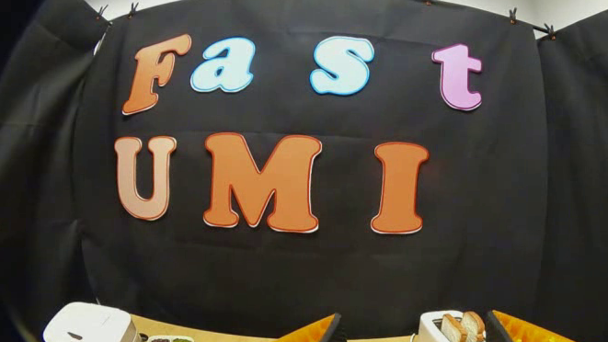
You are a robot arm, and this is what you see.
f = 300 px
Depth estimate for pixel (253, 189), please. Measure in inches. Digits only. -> 34.0
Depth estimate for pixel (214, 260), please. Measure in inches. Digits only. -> 34.3
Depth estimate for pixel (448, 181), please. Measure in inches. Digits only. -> 32.3
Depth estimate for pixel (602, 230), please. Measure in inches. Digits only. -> 20.8
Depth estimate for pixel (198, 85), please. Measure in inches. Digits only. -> 36.2
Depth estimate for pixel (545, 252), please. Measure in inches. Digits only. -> 29.4
